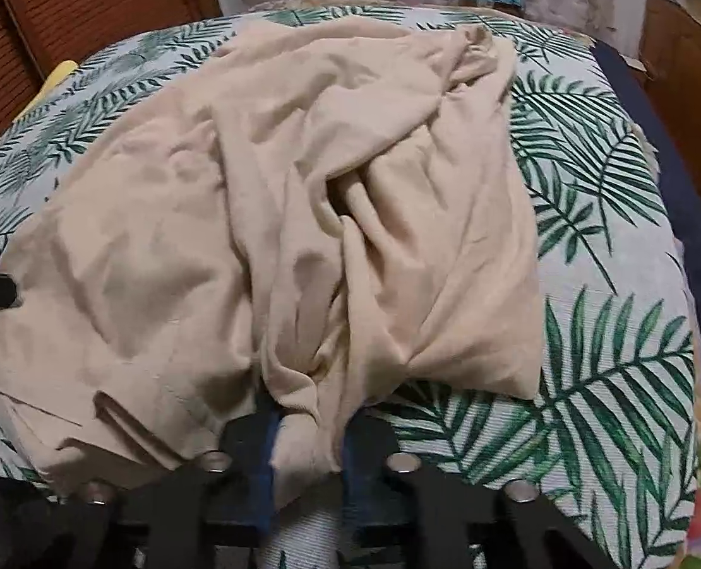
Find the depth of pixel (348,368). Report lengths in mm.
116 mm.
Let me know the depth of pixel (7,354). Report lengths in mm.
125 mm.
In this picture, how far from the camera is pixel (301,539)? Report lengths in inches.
4.2 in.
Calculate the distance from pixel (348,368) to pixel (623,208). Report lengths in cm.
16.6 cm.
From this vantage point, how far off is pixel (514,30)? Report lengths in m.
0.302 m.
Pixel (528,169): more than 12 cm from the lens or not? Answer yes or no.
Yes.
